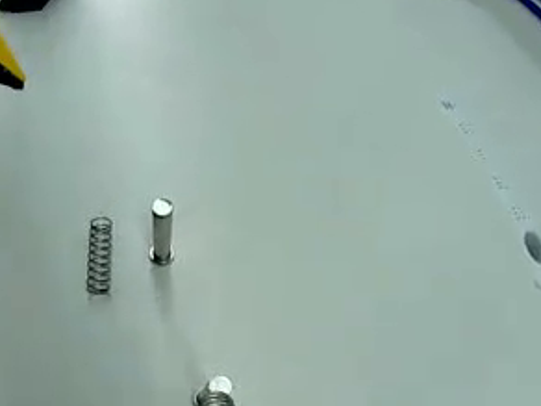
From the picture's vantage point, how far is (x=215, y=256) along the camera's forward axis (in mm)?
270

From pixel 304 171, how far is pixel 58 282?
0.217 meters

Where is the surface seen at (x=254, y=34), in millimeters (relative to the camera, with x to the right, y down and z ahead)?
(-15, -212, 458)

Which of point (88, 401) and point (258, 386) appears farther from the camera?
point (258, 386)

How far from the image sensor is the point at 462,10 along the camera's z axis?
824 mm

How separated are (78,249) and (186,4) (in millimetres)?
378

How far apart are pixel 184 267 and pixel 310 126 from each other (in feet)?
0.629

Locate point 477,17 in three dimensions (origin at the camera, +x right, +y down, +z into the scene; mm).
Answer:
(543, -491, 832)

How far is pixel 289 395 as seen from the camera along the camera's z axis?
0.226 meters

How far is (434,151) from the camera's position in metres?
0.410

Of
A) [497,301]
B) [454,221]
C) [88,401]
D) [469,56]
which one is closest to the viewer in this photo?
[88,401]

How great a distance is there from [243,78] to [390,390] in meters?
0.321

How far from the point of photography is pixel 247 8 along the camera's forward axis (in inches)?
19.61

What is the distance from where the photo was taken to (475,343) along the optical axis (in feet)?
0.927

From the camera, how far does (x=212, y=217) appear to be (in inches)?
11.32

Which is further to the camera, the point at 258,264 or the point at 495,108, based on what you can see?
the point at 495,108

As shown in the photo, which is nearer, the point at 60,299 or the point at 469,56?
the point at 60,299

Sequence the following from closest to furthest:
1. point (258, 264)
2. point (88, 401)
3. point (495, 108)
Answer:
point (88, 401) → point (258, 264) → point (495, 108)

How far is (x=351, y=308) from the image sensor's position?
273 millimetres

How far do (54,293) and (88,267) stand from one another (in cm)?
2.9

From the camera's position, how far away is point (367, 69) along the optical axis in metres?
0.473

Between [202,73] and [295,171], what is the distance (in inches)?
5.88

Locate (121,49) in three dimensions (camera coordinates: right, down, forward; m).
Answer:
(-0.158, -0.174, 0.386)
